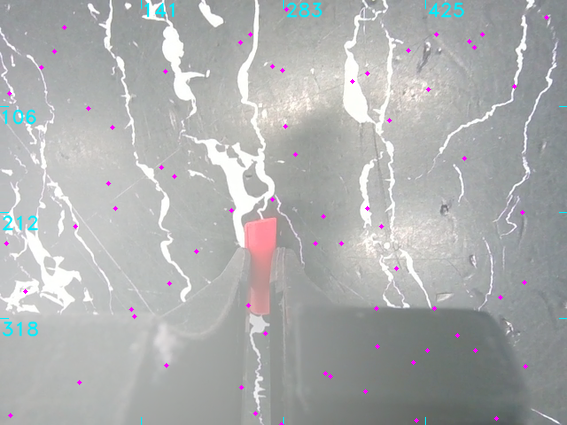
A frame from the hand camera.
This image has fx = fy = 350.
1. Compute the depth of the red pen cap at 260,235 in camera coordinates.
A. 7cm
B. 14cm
B.
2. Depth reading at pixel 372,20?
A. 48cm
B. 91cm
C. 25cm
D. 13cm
D.
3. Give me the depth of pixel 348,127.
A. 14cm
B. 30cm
A.
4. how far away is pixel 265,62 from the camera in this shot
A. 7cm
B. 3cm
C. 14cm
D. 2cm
C.
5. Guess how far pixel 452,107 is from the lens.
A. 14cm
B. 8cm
A.
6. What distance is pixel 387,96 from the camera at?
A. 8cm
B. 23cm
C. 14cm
C.
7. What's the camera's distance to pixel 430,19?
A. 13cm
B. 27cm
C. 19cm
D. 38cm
A.
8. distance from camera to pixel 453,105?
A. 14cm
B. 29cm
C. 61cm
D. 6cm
A.
